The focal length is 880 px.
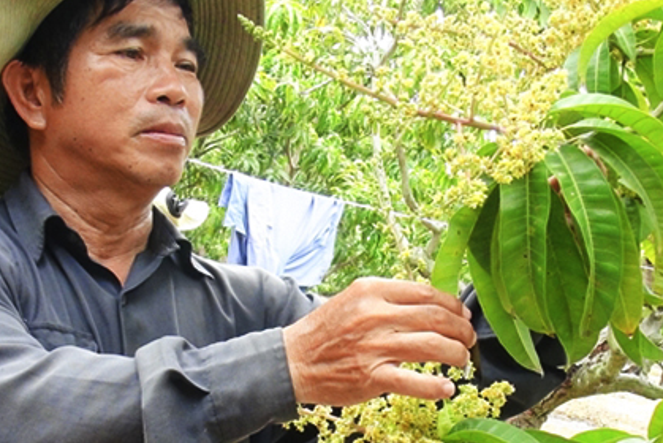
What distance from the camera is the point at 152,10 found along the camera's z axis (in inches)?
54.3

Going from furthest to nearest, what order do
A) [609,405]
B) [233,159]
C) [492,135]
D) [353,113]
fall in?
[609,405] → [233,159] → [353,113] → [492,135]

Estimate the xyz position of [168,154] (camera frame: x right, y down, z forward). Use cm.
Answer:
(-24, -10, 130)

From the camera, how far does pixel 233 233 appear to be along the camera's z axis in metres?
6.01

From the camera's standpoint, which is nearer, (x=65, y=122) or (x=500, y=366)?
(x=500, y=366)

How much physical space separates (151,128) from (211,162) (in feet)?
20.7

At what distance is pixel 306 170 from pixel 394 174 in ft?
3.58

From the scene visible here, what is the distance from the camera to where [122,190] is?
136cm

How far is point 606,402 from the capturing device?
17428 mm

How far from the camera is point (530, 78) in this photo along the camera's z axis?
3.04 feet

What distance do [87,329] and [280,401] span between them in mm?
634

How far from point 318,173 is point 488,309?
6.51 m

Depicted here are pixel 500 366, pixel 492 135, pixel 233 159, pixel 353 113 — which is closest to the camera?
pixel 492 135

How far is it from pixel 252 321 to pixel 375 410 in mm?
736

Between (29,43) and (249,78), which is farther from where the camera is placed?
(249,78)

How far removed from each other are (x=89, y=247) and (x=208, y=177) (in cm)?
584

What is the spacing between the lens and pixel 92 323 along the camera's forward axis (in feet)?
4.39

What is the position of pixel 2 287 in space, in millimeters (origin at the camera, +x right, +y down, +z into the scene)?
(-430, 86, 1154)

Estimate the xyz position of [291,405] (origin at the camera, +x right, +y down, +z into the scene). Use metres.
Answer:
(-0.04, 0.17, 0.79)

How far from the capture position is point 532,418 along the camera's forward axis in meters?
3.72

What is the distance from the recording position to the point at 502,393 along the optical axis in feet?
2.90

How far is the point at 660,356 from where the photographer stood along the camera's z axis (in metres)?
1.03
